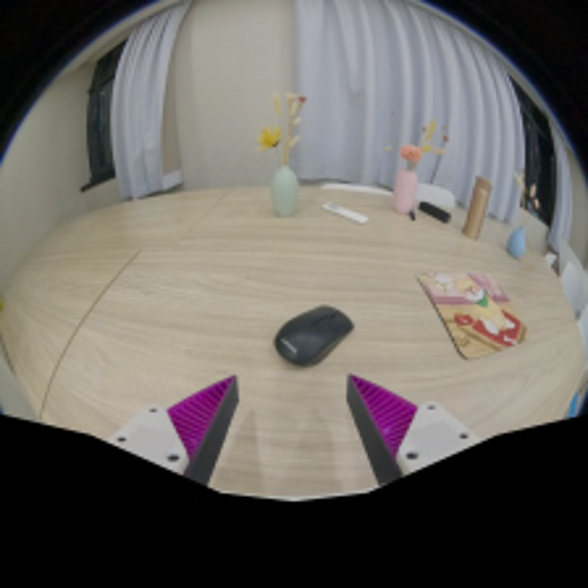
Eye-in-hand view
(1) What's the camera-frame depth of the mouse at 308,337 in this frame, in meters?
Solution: 0.261 m
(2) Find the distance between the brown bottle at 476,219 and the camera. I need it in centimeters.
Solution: 52.5 cm
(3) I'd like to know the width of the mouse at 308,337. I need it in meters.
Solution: 0.056 m
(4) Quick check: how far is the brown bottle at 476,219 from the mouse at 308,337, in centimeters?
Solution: 68.5 cm
